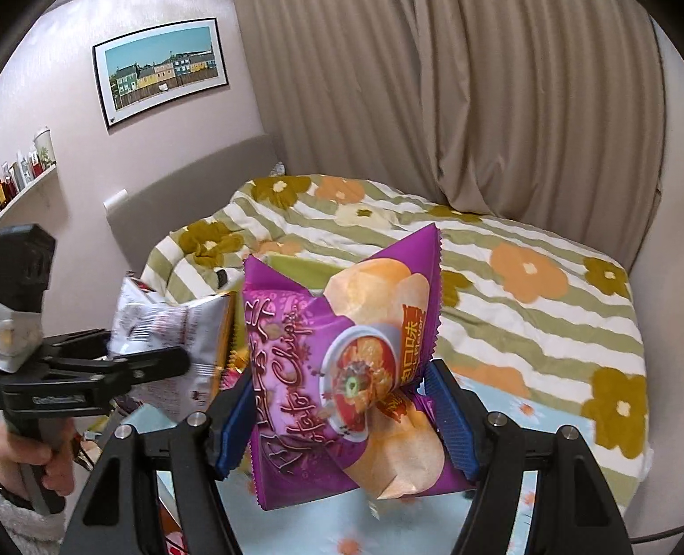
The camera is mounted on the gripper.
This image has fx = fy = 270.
What's the distance to the point at (179, 164) from the camera position? Roughly is fine.

119 centimetres

What's the distance to the point at (240, 131) from the camera position? Roughly is fine.

144 centimetres

What's the distance to the point at (216, 164) from the camera position? Roughly is fine.

133 centimetres

What's the distance to the point at (439, 175) from the camera position? Roughly is fine.

113 centimetres

What's the distance to the point at (265, 468) from the camera position? Roughly is fine.

8 centimetres

